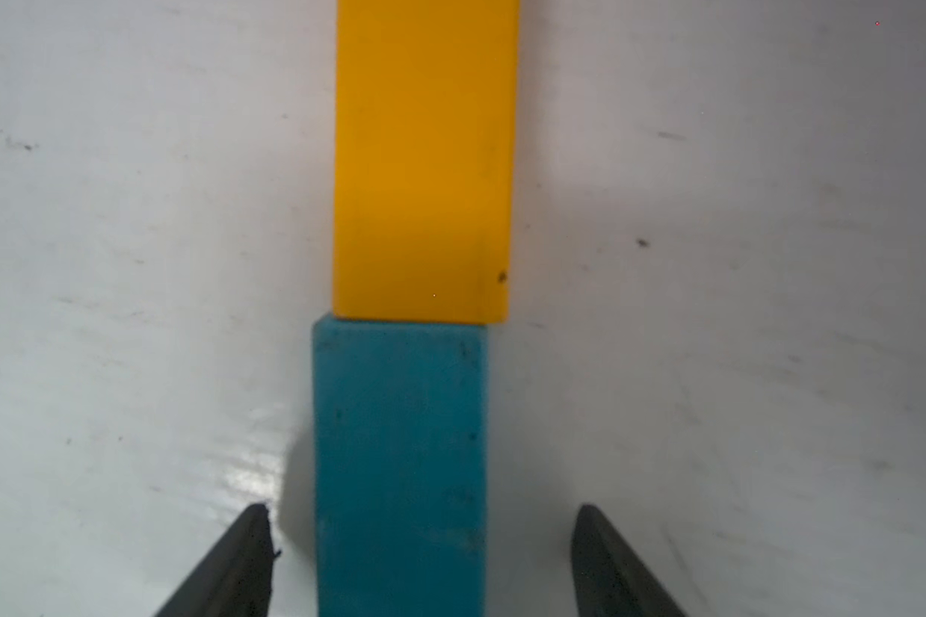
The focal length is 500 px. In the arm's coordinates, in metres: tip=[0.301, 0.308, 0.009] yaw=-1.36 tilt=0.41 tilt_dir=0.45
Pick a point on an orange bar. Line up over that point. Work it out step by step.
Orange bar: pixel (425, 60)
Spot straight below the gripper: (414, 536)
Offset right in the picture ≈ 0.003 m
Offset up in the picture ≈ 0.078 m
Picture right, in the arm's axes = (cos(yaw), sin(yaw)) = (cos(-1.36), sin(-1.36)) = (0.209, -0.978)
Picture up, in the arm's axes = (-sin(yaw), cos(yaw)) = (0.978, 0.209)
Move = offset right · picture right + offset up · picture up = 0.003 · (0.209, -0.978) + 0.078 · (0.978, 0.209) = (0.077, 0.013) m
New position = tip + move = (0.301, 0.308) + (0.077, 0.013) = (0.378, 0.321) m
Length of the move = √(0.077² + 0.013²) = 0.078 m
Lined up to begin with (within 0.02 m)? 0.078 ≥ 0.02, so no
